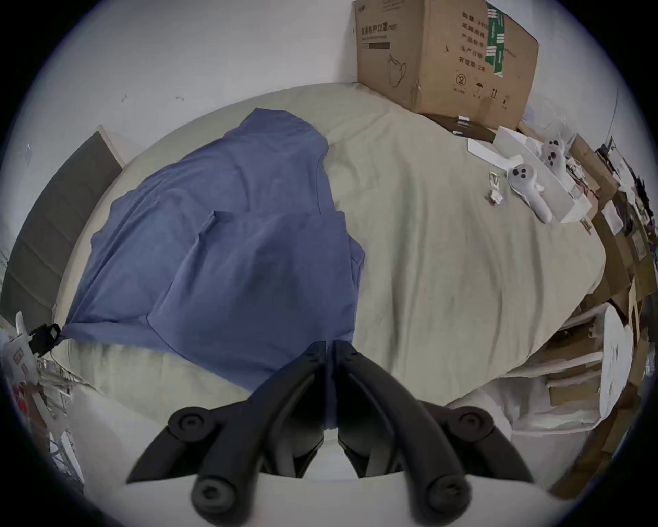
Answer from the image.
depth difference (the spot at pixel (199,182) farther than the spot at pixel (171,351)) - 5 inches
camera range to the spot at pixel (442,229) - 8 inches
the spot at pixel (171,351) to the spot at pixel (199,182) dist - 11 inches
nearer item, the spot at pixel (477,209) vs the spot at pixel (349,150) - The spot at pixel (477,209)
